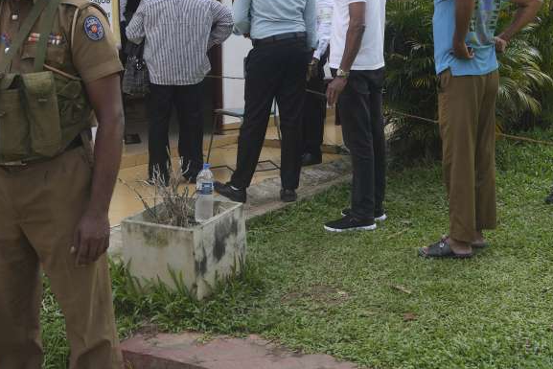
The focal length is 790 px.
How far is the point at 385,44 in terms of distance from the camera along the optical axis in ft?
22.6

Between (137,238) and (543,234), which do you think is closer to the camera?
(137,238)

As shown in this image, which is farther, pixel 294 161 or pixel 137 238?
pixel 294 161

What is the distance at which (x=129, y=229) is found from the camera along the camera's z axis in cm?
406

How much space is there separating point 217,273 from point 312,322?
1.99 feet

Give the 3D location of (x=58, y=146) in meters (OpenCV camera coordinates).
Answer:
(-0.68, -0.13, 2.58)

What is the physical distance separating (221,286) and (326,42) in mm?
2930

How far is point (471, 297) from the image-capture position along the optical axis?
3.89m

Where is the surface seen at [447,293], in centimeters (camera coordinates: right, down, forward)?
(86, 55, 396)

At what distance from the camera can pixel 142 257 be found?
161 inches

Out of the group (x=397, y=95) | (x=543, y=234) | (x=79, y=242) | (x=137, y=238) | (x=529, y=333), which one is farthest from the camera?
(x=397, y=95)

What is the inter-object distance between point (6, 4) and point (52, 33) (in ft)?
0.81

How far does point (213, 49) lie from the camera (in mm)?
7675

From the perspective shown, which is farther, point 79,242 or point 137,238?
point 137,238

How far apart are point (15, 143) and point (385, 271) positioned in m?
2.36

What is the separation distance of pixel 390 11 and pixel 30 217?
15.5 feet

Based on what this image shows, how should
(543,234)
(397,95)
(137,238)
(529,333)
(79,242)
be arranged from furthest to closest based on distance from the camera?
(397,95) > (543,234) > (137,238) > (529,333) > (79,242)

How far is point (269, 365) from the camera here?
336 centimetres

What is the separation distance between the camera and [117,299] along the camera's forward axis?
13.2 feet

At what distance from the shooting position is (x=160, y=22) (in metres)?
5.75

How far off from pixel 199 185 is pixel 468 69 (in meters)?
1.60

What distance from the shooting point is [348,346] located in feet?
11.3

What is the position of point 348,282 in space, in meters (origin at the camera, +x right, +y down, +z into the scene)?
(0.38, 0.51, 4.22)
